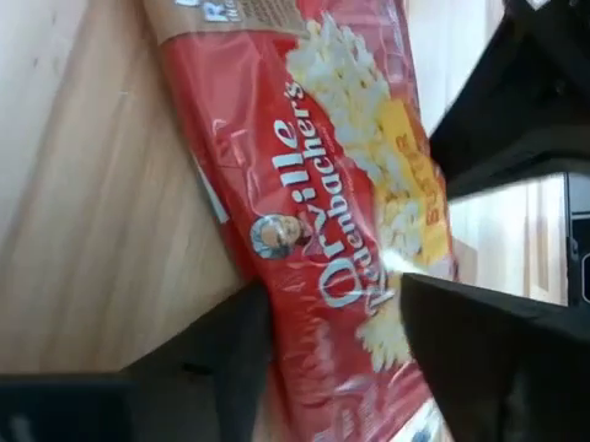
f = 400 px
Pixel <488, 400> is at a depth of six centimetres.
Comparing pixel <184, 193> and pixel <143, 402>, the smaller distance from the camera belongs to pixel <143, 402>.
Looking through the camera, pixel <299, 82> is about nine centimetres away.
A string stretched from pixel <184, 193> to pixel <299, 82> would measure four centimetres.
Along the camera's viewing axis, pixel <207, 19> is eight centimetres out.
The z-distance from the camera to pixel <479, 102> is twelve centimetres.
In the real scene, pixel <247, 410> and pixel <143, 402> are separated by four centimetres, point to point.
